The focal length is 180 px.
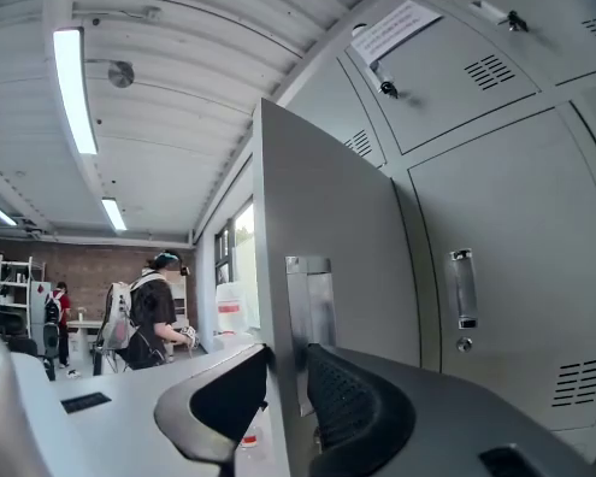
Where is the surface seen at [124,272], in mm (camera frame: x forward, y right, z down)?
(2806, -3546, 639)

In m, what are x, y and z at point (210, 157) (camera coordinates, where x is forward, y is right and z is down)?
(1.997, -1.054, -1.001)

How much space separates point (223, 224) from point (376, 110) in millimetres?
3321

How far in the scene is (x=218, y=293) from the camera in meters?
1.490

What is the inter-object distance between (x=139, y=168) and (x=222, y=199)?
1220mm

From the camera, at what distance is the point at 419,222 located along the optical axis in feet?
0.824

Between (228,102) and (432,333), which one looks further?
(228,102)

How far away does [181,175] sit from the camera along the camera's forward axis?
214.1cm

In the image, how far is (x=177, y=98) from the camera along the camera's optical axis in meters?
1.210

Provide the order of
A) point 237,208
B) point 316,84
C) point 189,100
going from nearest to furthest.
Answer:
point 316,84
point 189,100
point 237,208

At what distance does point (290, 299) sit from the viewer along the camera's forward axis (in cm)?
10.9

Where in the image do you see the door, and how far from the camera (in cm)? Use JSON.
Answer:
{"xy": [330, 246], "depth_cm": 13.7}

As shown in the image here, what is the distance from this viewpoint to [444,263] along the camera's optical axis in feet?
0.707

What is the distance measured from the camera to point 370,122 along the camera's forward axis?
33.1 centimetres

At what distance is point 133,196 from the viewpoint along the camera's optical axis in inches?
86.54

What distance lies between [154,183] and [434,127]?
2970 millimetres

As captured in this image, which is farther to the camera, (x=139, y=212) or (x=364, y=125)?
(x=139, y=212)

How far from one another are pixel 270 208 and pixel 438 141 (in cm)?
29.3
